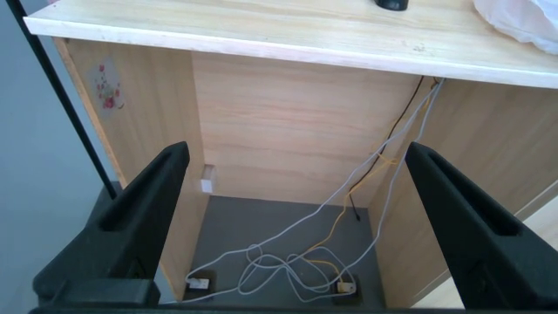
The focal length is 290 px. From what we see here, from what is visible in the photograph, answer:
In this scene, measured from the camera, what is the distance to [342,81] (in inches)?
36.01

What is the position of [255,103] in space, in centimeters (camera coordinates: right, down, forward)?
(-7.9, -20.2, 98.2)

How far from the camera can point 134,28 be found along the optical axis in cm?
28.1

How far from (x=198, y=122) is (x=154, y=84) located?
1.363ft

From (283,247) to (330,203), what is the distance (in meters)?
0.310

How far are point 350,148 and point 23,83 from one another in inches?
43.77

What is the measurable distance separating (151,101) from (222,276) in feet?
2.578

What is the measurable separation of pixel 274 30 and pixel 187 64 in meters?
0.607

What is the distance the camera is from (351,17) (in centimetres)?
39.0

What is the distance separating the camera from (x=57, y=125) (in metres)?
1.009

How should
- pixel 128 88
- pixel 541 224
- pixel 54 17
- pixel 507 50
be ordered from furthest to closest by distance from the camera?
pixel 541 224, pixel 128 88, pixel 507 50, pixel 54 17

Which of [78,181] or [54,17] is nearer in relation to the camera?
[54,17]

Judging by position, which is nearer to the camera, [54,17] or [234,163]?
[54,17]

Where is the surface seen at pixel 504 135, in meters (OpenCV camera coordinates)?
(0.499, -0.061, 0.636)

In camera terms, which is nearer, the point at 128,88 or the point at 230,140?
the point at 128,88

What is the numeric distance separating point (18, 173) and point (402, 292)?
1390 millimetres

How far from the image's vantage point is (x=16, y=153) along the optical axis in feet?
3.167

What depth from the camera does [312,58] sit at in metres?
0.300

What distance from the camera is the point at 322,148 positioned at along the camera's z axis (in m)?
1.124

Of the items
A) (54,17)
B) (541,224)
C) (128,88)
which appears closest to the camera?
(54,17)

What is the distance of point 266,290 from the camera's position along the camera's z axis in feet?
3.656

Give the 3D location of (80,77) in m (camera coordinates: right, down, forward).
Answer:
(-0.239, -0.104, 0.348)

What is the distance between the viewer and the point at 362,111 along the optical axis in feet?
3.254
